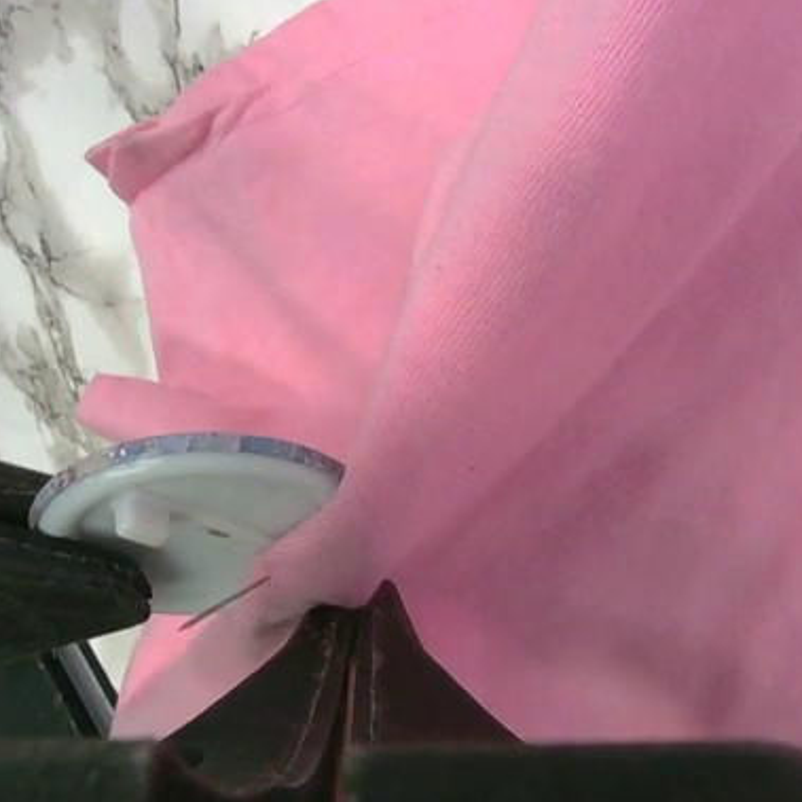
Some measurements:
Question: Is the brooch at pixel (189, 498) left or right of the robot hand?
Answer: left

